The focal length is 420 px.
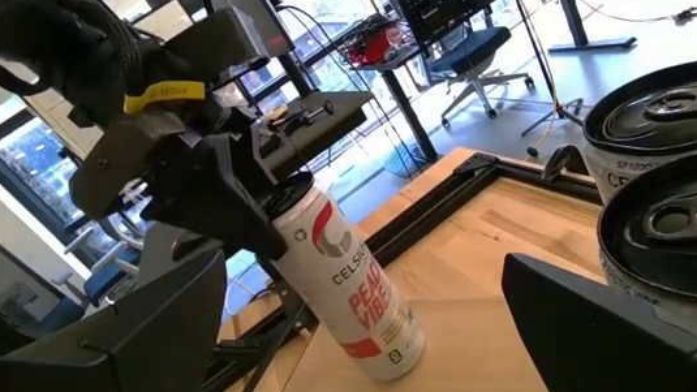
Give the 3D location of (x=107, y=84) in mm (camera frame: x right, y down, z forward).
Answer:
(-141, -65, 240)

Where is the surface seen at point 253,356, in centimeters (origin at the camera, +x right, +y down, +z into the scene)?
(-14.9, 25.0, 65.4)

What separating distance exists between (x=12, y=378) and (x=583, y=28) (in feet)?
11.853

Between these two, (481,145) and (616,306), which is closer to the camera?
(616,306)

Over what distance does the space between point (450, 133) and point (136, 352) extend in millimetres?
3098

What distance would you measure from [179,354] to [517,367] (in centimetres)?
25.3

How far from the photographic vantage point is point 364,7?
343.2 centimetres

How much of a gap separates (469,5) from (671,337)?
2473mm

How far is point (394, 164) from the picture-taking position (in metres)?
3.081

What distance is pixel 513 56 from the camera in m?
3.255

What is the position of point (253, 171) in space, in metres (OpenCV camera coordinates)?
(-0.070, -0.018, 0.310)

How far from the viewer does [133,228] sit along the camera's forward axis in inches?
113.75

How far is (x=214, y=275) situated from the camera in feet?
0.308

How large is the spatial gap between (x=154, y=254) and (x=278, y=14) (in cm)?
73.3

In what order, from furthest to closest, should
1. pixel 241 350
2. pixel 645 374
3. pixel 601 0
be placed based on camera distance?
pixel 601 0
pixel 241 350
pixel 645 374

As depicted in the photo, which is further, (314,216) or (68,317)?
(68,317)

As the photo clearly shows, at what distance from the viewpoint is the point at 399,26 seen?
2477mm

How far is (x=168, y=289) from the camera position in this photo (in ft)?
0.259

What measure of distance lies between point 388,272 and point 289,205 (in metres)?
0.443

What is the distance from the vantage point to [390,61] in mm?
2384

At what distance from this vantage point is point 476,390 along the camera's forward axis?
276mm

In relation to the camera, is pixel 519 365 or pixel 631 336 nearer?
pixel 631 336

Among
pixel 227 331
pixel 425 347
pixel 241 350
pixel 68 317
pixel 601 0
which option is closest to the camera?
pixel 425 347
